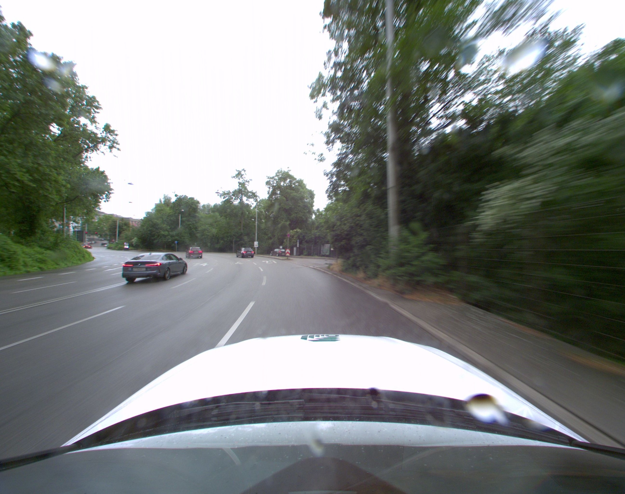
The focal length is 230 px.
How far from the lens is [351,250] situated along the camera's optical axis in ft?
42.3

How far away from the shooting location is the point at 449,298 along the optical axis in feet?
19.6

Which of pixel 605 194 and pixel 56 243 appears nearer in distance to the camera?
pixel 605 194

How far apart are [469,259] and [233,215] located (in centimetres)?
6402

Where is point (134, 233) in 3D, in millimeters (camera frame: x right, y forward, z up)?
(-54439, 69960, 3638)

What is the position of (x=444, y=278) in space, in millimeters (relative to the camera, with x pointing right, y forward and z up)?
(3674, 6700, -940)

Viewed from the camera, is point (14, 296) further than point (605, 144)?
Yes

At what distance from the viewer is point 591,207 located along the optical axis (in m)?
3.26

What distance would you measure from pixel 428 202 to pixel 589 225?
15.9 feet

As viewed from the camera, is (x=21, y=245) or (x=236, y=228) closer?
(x=21, y=245)

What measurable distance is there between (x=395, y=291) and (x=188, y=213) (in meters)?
85.5

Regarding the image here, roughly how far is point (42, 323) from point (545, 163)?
35.4 ft

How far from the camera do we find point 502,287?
560 centimetres

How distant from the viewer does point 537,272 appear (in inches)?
170

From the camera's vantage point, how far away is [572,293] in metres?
4.11

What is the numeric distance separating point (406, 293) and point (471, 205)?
126 inches

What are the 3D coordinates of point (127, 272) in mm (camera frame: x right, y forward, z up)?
(-8281, 10250, -1162)

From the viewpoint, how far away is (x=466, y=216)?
7094 millimetres

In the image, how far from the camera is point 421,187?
8.12 m

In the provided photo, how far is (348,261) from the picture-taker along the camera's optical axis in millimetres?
12822

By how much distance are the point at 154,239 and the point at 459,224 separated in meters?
83.2

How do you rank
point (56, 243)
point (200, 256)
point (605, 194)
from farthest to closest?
point (200, 256), point (56, 243), point (605, 194)

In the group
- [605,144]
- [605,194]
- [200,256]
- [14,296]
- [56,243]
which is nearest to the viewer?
[605,194]
